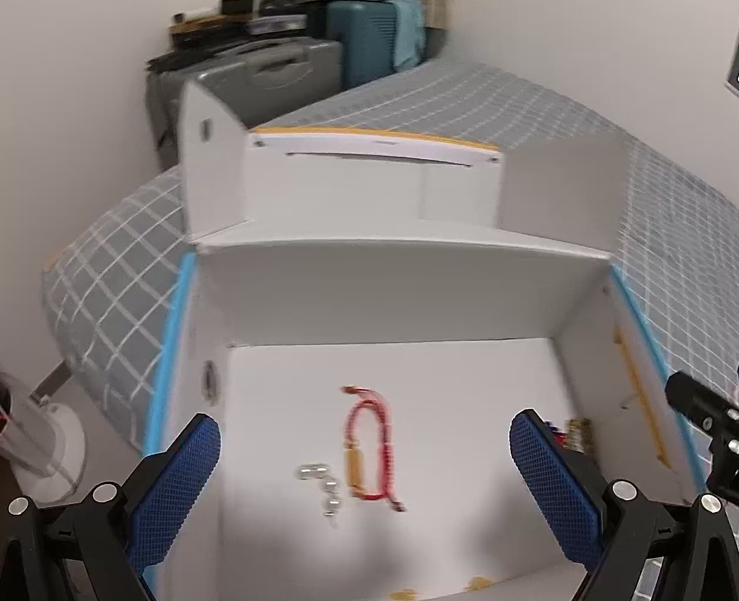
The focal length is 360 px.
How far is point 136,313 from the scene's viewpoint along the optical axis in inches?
12.38

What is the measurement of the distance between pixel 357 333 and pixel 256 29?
80.1cm

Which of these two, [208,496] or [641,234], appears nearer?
[208,496]

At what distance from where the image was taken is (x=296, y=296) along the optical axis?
0.264 meters

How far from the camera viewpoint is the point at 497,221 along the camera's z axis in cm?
47.7

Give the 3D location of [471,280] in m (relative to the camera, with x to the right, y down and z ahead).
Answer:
(0.079, -0.016, 0.272)

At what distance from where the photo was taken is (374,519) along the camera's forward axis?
228mm

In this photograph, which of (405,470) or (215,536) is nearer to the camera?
(215,536)

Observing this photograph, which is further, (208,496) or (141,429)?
(141,429)

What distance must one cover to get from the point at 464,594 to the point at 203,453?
8.86 inches

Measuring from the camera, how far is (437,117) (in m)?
0.747

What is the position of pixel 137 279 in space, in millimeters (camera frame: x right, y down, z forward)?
(-254, -26, 338)

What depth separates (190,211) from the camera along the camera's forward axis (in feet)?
0.692

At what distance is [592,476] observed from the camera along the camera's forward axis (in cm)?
6.9

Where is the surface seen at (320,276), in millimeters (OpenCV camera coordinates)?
(-34, -17, 251)

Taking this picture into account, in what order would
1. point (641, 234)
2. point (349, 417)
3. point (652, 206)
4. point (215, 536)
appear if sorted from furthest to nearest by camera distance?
1. point (652, 206)
2. point (641, 234)
3. point (349, 417)
4. point (215, 536)

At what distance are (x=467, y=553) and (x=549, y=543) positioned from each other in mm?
75

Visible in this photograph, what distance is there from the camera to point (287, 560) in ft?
0.659

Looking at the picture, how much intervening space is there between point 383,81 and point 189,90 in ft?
2.652

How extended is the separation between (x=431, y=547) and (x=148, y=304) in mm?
343

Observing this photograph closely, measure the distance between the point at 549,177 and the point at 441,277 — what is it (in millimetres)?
218

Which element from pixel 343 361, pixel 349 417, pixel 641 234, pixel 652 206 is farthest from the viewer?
pixel 652 206

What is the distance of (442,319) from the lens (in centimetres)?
30.7
